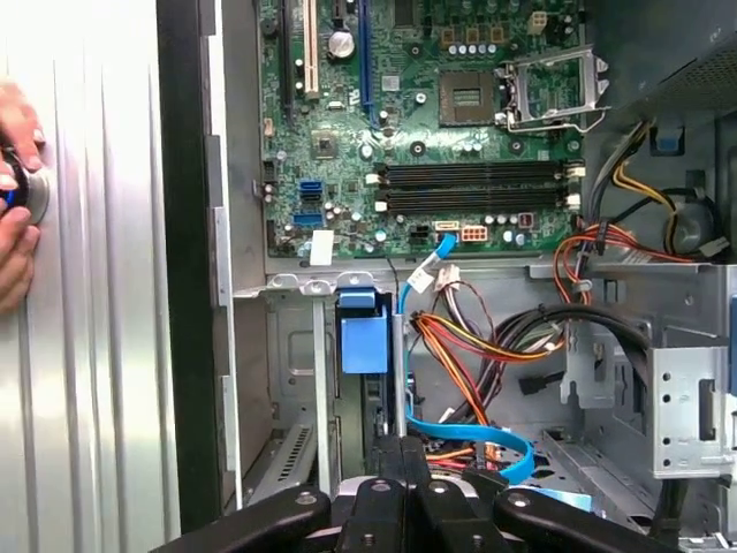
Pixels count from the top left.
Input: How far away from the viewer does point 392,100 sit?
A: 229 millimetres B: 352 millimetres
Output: B
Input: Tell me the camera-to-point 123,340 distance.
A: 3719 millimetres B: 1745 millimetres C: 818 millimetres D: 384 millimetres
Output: D
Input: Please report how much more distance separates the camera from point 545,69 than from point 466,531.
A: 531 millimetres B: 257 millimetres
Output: B
